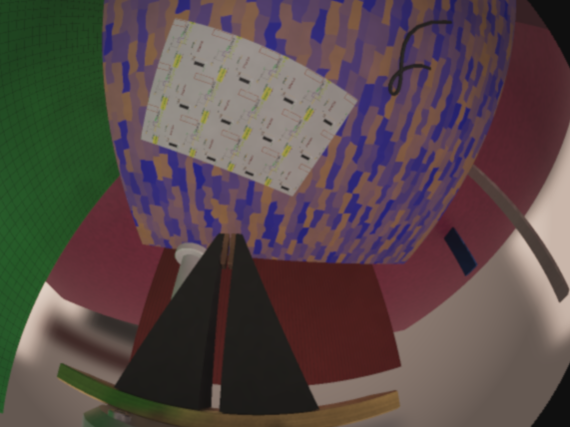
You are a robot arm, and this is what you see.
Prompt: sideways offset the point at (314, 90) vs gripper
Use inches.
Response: Right by 3.7in

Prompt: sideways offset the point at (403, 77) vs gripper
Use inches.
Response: Right by 9.5in

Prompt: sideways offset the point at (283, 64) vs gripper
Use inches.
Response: Right by 1.8in

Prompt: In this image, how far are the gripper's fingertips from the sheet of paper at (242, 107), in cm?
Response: 26.3cm

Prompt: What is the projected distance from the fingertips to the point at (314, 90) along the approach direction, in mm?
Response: 261mm

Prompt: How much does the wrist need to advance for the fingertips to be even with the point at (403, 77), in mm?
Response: 260mm

